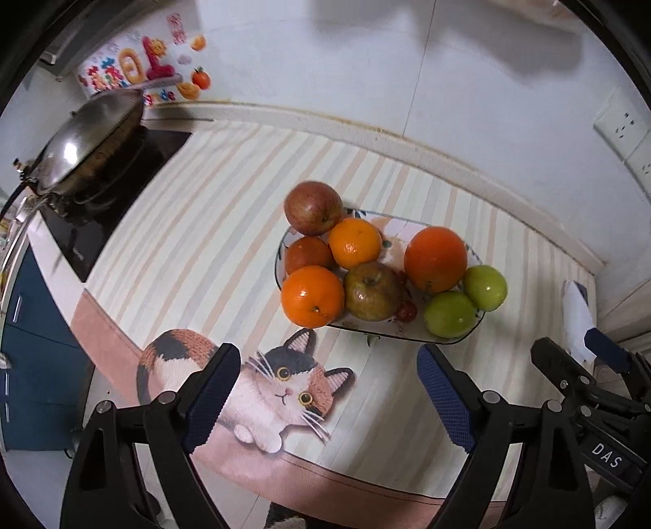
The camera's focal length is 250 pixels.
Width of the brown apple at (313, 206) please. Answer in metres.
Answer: 0.062 m
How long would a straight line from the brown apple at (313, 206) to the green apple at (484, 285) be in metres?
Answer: 0.209 m
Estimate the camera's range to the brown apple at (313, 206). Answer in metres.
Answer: 0.257 m
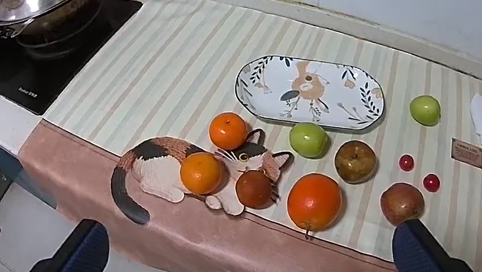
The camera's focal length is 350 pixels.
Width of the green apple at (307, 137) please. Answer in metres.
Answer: 0.062 m
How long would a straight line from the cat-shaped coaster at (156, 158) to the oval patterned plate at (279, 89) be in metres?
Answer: 0.257 m
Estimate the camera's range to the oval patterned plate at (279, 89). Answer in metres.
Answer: 0.648 m
